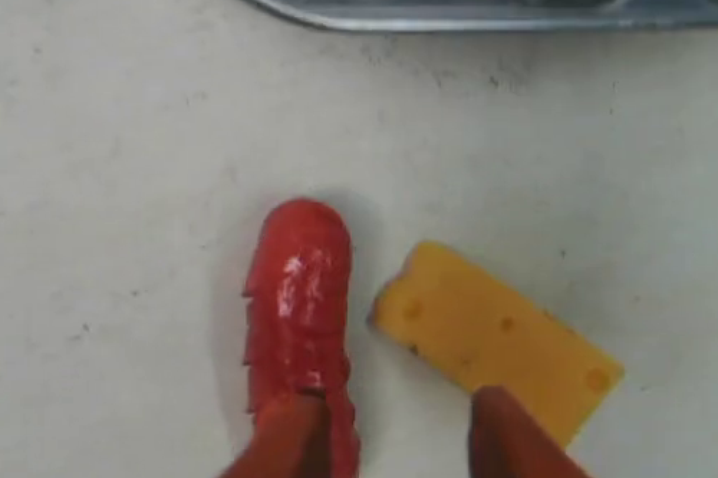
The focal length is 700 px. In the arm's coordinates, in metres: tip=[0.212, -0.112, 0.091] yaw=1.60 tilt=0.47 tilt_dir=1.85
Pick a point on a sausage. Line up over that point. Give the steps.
Sausage: pixel (302, 303)
Where the gripper would land: (270, 313)
Offset right in the picture ≈ 0.007 m
Offset up in the picture ≈ 0.002 m
Picture right, in the arm's axes = (cos(yaw), sin(yaw)) = (cos(1.60), sin(1.60)) = (-0.029, 1.000)
Picture up, in the arm's axes = (-sin(yaw), cos(yaw)) = (-1.000, -0.029)
Move = offset right × picture right + offset up × picture up = 0.007 × (-0.029, 1.000) + 0.002 × (-1.000, -0.029) = (-0.002, 0.007) m
Goal = tip + move = (0.212, -0.112) + (-0.002, 0.007) = (0.210, -0.105) m
Length of the move = √((-0.002)² + 0.007²) = 0.007 m
Lined up to begin with (within 0.02 m)? 0.007 < 0.02, so yes
